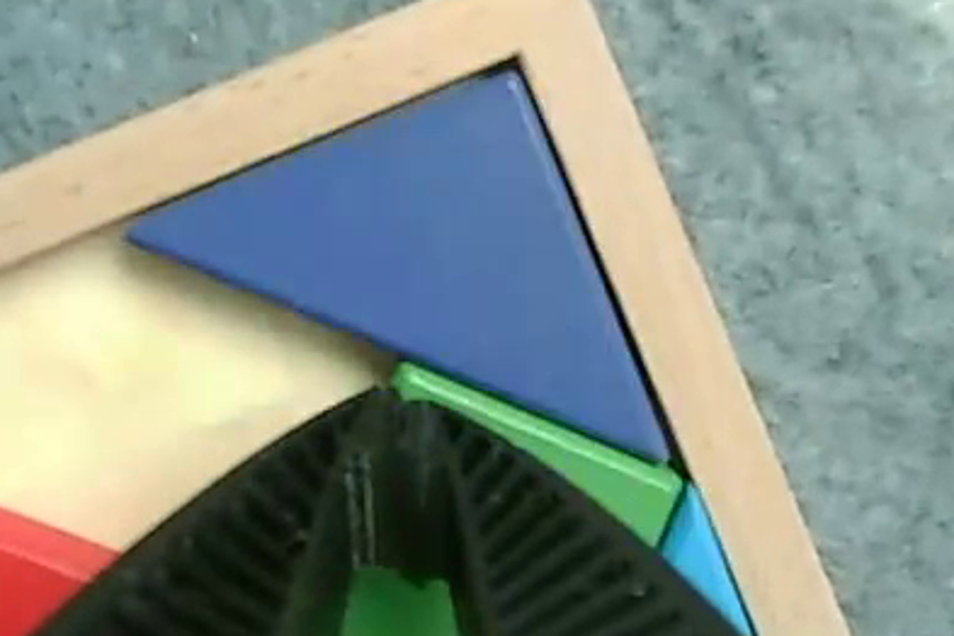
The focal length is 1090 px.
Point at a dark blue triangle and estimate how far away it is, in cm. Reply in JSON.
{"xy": [418, 229], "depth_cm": 12.2}
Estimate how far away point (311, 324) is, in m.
0.128
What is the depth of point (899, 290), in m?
0.134
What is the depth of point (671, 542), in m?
0.126
